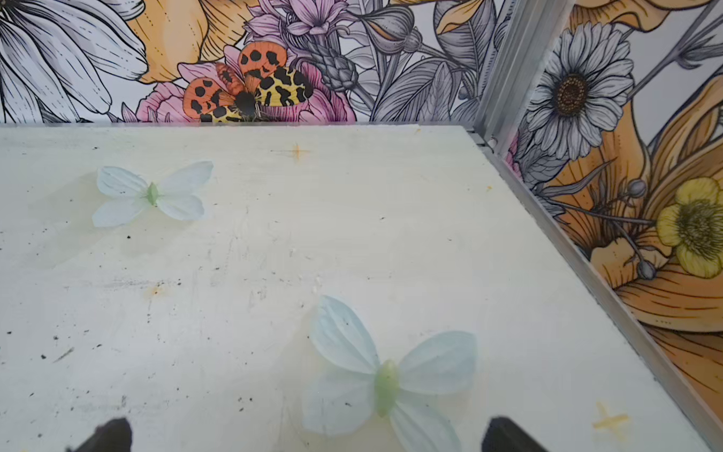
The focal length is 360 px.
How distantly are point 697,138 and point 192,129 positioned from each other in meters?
0.431

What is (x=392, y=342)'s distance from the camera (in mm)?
232

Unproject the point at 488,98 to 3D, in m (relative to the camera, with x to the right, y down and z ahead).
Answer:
(0.156, -0.151, 0.486)

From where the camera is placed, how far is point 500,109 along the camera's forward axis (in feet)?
1.587

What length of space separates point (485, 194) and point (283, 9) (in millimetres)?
270

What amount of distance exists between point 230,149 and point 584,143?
1.155ft

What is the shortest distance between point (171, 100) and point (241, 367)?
329mm

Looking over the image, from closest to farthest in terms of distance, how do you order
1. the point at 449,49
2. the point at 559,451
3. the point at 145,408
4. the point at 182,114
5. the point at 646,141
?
the point at 145,408, the point at 559,451, the point at 646,141, the point at 182,114, the point at 449,49

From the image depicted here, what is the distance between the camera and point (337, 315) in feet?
0.784

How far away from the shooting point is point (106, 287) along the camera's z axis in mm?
223

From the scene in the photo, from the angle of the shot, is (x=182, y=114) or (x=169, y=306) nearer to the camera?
(x=169, y=306)

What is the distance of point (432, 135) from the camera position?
0.420 meters

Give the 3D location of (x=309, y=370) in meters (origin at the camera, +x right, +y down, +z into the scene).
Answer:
(-0.032, 0.080, 0.209)

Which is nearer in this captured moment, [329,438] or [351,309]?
[329,438]

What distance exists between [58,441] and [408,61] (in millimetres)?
450

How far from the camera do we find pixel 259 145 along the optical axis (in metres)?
0.362

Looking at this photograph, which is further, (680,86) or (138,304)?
(680,86)

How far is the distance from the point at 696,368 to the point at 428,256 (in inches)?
8.14

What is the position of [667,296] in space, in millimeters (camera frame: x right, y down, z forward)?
(235, 52, 320)

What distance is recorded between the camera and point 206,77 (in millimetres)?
392

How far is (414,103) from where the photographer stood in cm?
48.0

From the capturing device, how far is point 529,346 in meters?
0.249

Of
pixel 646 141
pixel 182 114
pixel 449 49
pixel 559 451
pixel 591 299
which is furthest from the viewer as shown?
pixel 449 49
